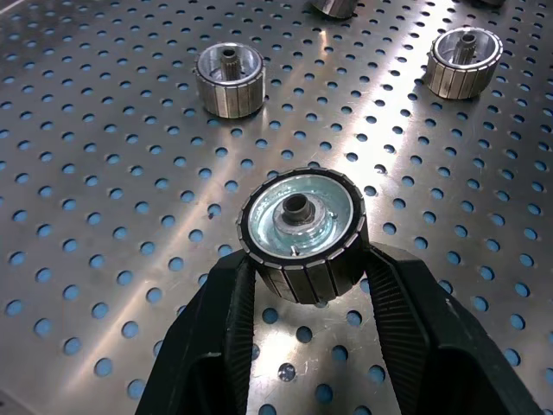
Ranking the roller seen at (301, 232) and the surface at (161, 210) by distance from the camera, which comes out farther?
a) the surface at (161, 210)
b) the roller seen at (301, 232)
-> a
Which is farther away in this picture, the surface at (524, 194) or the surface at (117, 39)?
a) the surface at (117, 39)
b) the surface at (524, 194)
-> a
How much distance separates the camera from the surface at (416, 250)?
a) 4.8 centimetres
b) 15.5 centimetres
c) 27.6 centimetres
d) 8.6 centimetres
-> b
